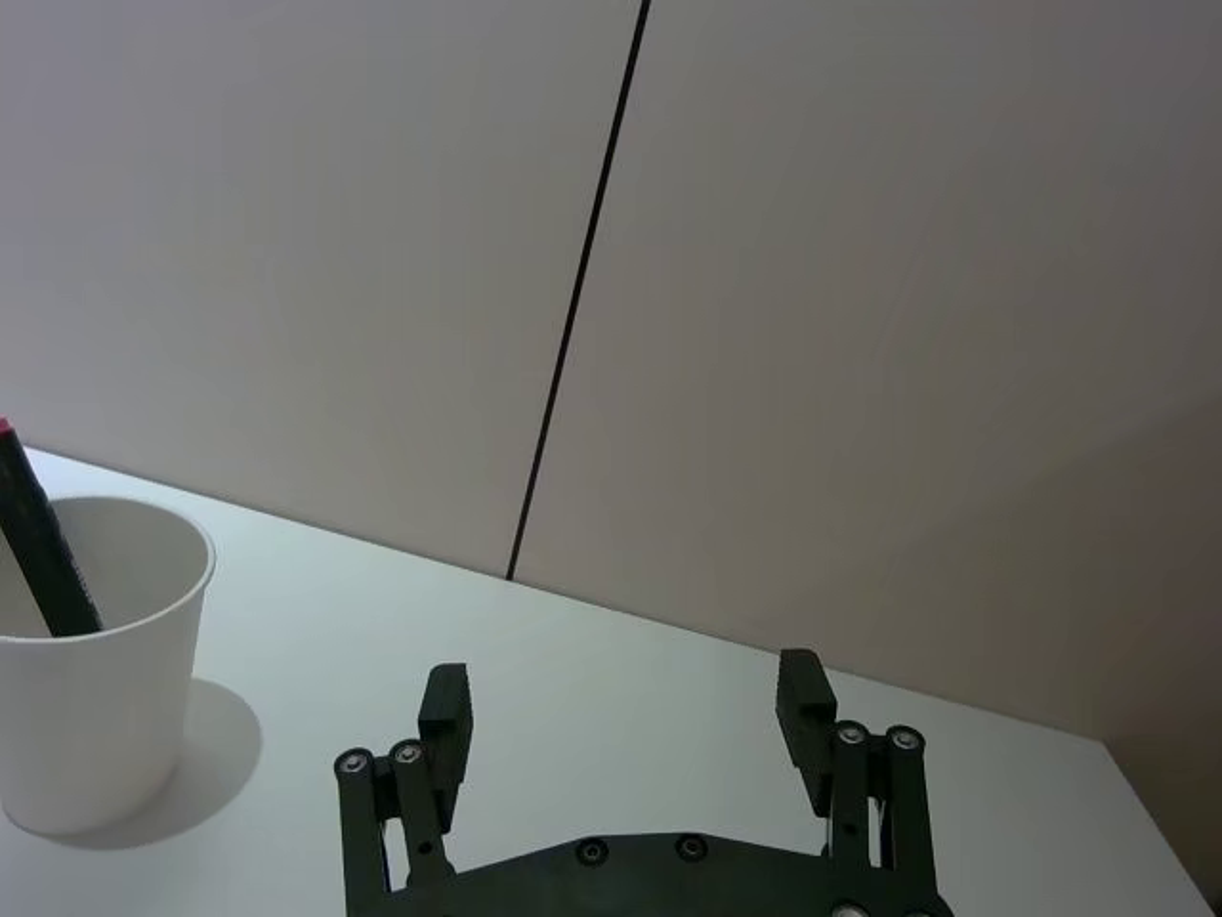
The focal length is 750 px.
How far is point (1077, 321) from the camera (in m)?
0.398
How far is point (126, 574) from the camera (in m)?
0.319
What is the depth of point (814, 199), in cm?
39.0
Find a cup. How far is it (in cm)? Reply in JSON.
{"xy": [96, 702], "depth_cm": 26.0}
